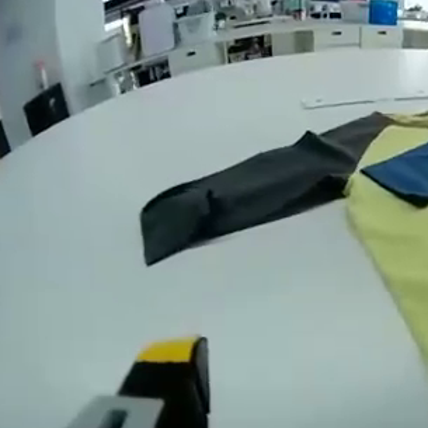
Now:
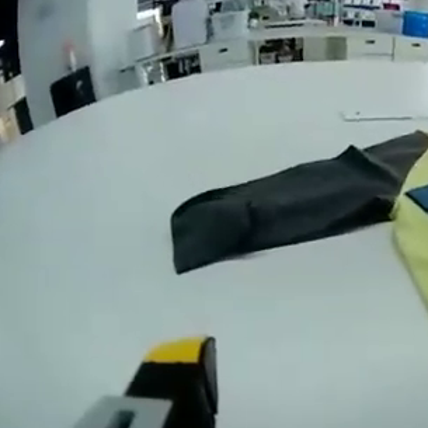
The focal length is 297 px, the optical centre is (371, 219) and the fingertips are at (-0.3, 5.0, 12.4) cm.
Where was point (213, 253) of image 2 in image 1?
[179, 243]
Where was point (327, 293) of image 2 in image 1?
[284, 269]
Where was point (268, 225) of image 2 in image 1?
[228, 211]
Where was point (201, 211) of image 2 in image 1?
[168, 204]
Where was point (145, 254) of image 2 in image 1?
[117, 250]
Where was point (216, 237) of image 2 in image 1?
[181, 228]
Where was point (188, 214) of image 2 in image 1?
[157, 208]
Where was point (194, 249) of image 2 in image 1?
[162, 240]
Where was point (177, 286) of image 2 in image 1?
[149, 278]
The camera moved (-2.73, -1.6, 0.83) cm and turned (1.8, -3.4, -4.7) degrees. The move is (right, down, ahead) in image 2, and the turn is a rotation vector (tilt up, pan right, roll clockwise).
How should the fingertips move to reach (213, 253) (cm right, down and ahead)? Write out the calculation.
Same point in image 1: (179, 243)
Lens distortion: too large to triangulate
Estimated depth ≈ 24.8 cm
Right of the camera ≈ -14.6 cm
Down from the camera ≈ 3.2 cm
From the fingertips = (right, down, depth) - fingertips = (-14.6, 3.2, 24.8) - (-0.3, 5.0, 12.4) = (-14.3, -1.8, 12.4) cm
Between the fingers? no
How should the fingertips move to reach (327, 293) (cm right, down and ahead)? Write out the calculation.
Same point in image 1: (284, 269)
Lens distortion: too large to triangulate
Estimated depth ≈ 23.3 cm
Right of the camera ≈ -3.5 cm
Down from the camera ≈ 6.0 cm
From the fingertips = (right, down, depth) - fingertips = (-3.5, 6.0, 23.3) - (-0.3, 5.0, 12.4) = (-3.2, 1.0, 10.9) cm
Between the fingers? no
